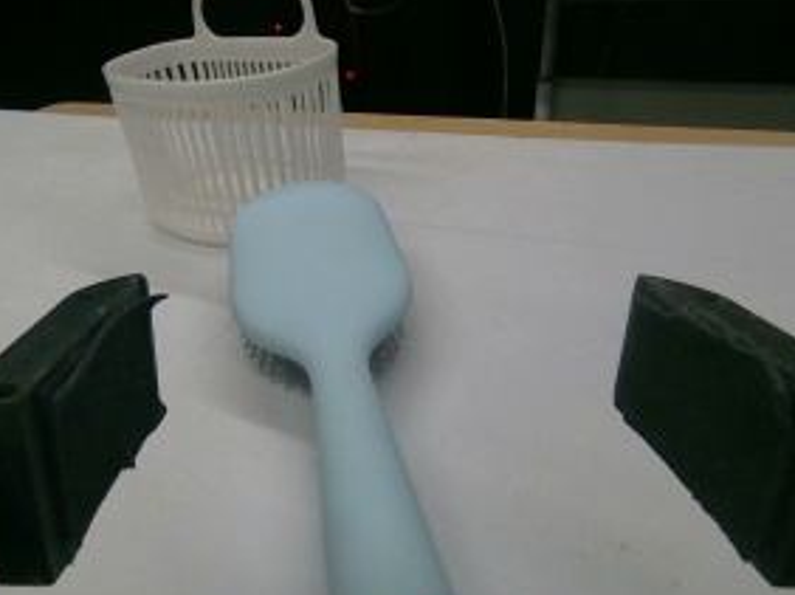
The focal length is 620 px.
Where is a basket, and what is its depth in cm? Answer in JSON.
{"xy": [224, 100], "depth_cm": 29.3}
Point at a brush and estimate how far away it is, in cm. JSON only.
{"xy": [319, 272], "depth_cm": 23.4}
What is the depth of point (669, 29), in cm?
142.6
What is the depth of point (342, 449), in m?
0.167
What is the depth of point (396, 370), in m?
0.246
